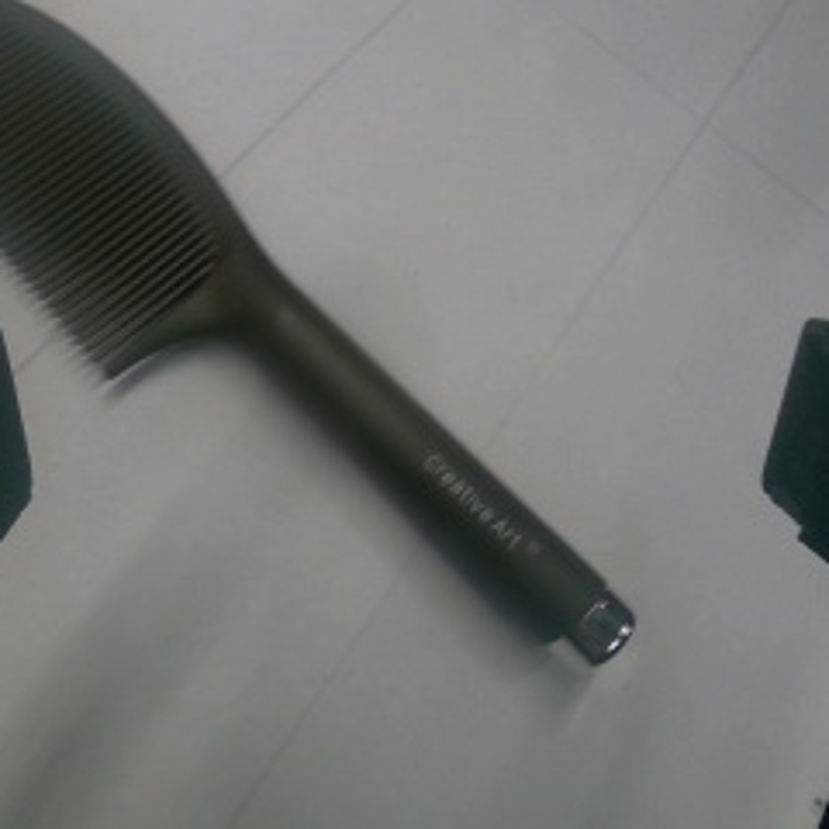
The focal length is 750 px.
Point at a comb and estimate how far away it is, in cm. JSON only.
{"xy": [25, 126], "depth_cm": 17.3}
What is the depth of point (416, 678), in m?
0.158
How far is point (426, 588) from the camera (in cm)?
16.4
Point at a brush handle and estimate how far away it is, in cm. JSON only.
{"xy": [447, 488], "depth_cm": 15.4}
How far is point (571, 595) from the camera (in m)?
0.150
